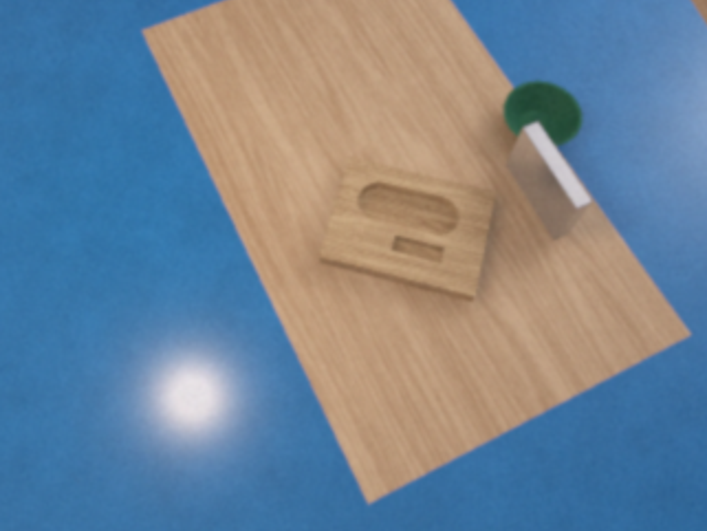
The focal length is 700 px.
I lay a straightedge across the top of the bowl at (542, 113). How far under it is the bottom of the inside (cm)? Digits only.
2.8
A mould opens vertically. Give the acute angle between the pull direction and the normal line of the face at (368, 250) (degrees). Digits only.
0
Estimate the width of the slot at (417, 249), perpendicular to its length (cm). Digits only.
2.1
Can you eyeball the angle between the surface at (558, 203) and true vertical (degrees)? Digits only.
1
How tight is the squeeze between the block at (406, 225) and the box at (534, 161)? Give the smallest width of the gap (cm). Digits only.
3.8
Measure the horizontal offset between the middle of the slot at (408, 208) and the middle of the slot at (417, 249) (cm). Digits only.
5.4
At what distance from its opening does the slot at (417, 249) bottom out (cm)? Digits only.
1.2
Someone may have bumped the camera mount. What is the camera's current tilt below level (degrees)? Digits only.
68
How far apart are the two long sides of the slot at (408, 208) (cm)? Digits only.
5.3
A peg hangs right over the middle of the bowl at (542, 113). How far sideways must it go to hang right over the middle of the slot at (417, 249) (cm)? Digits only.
24.6
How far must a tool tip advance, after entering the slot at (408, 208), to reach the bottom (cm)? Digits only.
1.6
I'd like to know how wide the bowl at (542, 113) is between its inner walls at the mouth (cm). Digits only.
9.0
